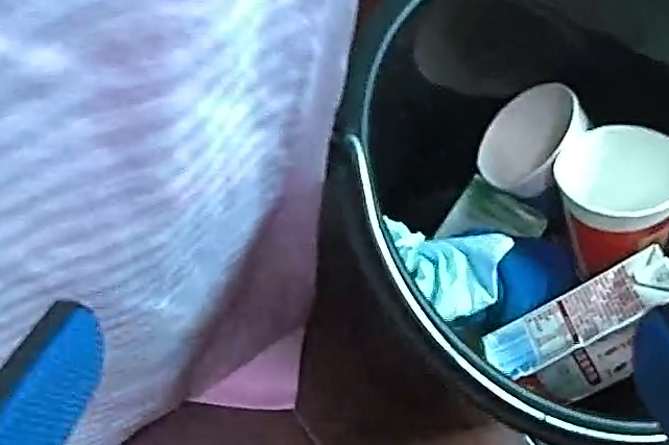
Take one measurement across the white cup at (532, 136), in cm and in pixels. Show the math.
Actual size ~ 7.2 cm
Edge pixels: (500, 189), (564, 85)
Size in pixels = sqrt((564 - 500)**2 + (189 - 85)**2) = 122 px
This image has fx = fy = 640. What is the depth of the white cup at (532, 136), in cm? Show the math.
Depth = focal length * actual size / size in pixels = 640 * 7.2 / 122 = 37.8 cm
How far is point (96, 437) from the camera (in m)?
0.310
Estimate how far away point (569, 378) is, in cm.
31.0
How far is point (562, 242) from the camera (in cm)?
34.2
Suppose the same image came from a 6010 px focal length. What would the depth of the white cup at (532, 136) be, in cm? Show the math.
Depth = focal length * actual size / size in pixels = 6010 * 7.2 / 122 = 354.7 cm
